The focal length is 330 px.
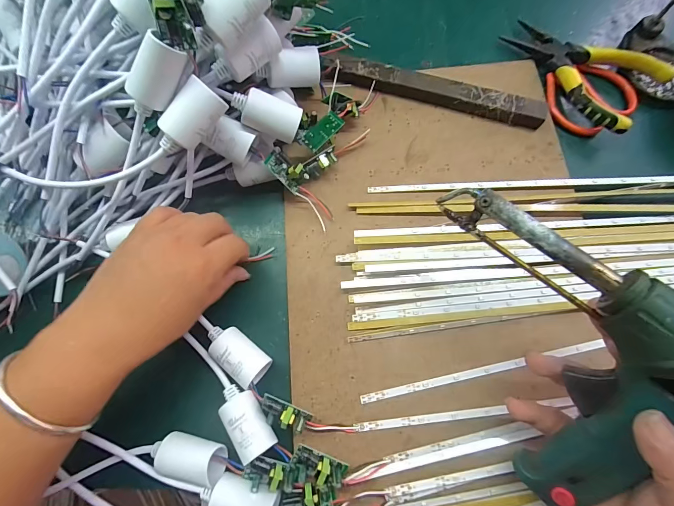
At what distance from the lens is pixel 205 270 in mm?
222

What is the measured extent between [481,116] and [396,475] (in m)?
0.321

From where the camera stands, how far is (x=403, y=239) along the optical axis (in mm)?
287

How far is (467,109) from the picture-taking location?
317mm

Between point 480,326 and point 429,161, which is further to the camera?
point 429,161

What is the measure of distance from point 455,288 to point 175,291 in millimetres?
211

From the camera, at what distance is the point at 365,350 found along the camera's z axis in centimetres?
26.9

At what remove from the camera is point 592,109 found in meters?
0.297

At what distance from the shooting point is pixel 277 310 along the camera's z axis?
28.3 centimetres

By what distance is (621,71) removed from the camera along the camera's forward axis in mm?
331

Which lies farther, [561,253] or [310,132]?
[310,132]

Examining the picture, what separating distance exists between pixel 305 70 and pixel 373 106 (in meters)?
0.083

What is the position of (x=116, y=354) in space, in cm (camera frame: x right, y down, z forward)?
(-13.0, 5.9, 19.3)

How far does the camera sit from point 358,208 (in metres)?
0.298

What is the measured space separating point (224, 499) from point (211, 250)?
0.168m

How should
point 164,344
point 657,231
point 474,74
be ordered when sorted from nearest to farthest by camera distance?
point 164,344 → point 657,231 → point 474,74

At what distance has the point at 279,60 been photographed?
0.865 feet

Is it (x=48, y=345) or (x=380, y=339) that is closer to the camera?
(x=48, y=345)

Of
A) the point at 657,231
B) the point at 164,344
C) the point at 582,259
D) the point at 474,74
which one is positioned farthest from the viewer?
the point at 474,74

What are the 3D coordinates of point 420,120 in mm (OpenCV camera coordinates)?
(83, -130, 324)

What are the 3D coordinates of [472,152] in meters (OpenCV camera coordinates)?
(0.130, -0.096, 0.314)

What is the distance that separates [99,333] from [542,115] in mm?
387

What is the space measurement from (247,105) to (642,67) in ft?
1.199
